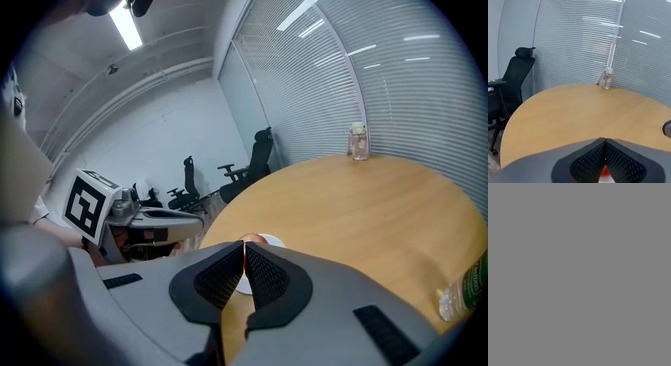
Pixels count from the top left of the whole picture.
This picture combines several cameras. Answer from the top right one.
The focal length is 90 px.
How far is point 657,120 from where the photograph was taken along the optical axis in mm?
367

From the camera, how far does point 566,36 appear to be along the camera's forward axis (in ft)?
3.438

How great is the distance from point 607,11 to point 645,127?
113.3 centimetres

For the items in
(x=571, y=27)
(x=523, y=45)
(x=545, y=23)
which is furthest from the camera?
(x=523, y=45)

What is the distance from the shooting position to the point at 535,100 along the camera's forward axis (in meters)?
0.479

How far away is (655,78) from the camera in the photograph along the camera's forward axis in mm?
791

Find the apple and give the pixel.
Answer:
(603, 171)

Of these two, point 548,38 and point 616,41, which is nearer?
point 616,41

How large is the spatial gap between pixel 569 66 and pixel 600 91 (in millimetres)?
606

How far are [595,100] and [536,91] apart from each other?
1.210 metres

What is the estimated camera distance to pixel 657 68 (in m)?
0.754

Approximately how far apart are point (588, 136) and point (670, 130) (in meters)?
0.248

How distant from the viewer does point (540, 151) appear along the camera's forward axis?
23.1 cm

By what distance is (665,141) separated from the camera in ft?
0.777

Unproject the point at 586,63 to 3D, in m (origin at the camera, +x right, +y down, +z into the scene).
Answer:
(0.074, -0.317, 1.058)

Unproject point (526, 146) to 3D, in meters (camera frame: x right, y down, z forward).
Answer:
(-0.158, 0.151, 0.239)

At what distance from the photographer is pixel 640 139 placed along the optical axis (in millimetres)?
267

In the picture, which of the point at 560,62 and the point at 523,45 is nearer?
the point at 560,62
